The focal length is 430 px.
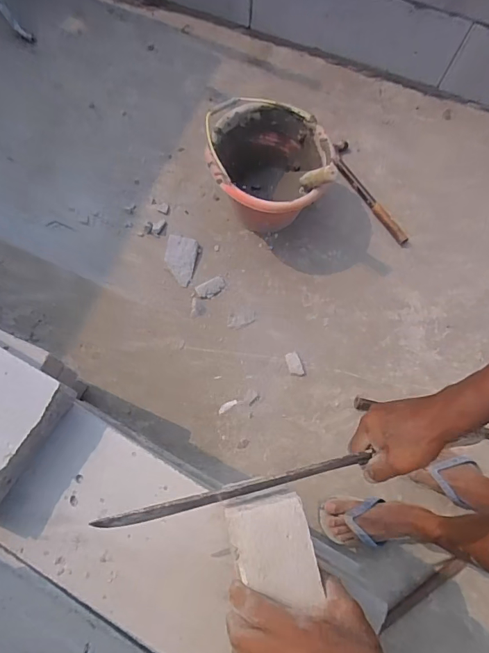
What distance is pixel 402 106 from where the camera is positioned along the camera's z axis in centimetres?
134.4

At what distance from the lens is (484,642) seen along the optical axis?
873mm

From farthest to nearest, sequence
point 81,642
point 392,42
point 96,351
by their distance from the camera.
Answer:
1. point 392,42
2. point 96,351
3. point 81,642

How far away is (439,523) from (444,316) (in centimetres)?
52.6

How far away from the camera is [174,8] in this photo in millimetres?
1436

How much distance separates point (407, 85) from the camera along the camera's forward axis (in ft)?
4.471

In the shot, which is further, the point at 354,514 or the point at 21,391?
the point at 354,514

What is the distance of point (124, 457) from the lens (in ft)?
1.960

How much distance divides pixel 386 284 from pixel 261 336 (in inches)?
14.30

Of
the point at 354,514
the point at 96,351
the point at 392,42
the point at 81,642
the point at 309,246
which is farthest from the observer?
the point at 392,42

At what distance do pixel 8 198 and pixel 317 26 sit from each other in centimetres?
100.9

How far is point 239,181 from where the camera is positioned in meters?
1.209

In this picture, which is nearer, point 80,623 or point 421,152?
point 80,623

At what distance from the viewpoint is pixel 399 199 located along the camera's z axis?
122.2 cm

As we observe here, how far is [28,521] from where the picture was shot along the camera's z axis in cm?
56.7

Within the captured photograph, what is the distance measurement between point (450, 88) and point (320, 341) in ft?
2.931

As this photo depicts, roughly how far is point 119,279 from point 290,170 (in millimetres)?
533

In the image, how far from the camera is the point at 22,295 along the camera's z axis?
1081 mm

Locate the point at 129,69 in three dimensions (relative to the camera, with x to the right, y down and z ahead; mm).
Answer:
(-344, -765, 1321)

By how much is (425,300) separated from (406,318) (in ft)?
0.253

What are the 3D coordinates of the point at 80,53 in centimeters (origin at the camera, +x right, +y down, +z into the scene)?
(-50.3, -83.5, 136.0)

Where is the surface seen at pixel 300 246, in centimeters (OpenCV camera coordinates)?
(14.7, -20.9, 115.2)
